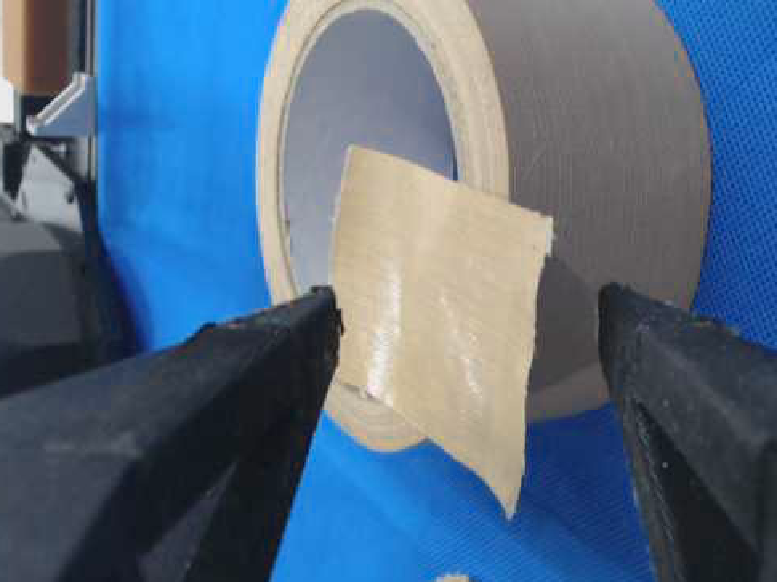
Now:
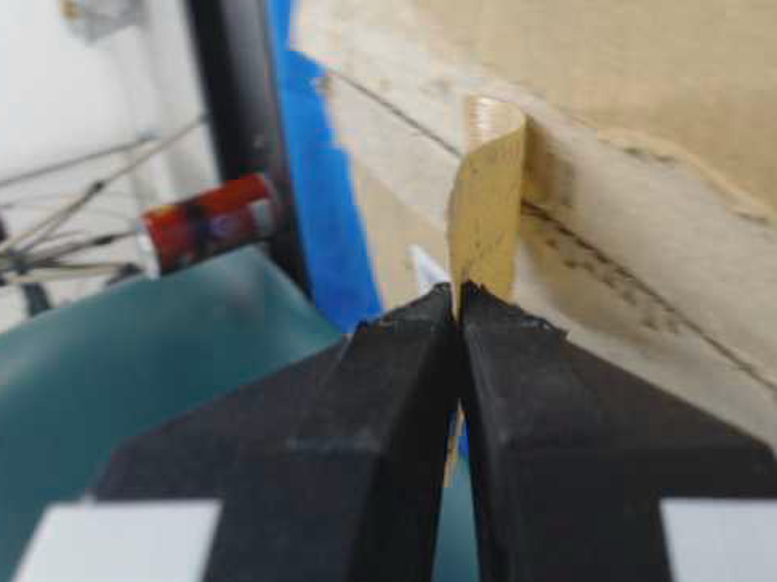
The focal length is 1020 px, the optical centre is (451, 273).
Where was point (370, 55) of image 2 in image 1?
out of view
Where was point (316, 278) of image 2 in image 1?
out of view
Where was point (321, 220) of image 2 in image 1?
out of view
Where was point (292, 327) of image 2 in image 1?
out of view
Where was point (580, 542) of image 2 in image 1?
on the gripper
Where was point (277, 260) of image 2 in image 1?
out of view
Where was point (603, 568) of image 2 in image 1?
on the gripper
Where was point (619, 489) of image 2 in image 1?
on the gripper
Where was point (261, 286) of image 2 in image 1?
out of view
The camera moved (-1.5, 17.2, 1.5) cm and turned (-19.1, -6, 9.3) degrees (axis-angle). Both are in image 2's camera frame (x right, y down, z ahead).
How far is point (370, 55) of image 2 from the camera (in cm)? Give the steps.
In image 1: out of view, so can't triangulate
Depth by eye ≈ 23.0 cm
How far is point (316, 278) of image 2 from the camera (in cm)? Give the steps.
In image 1: out of view, so can't triangulate
Depth by eye ≈ 76.1 cm
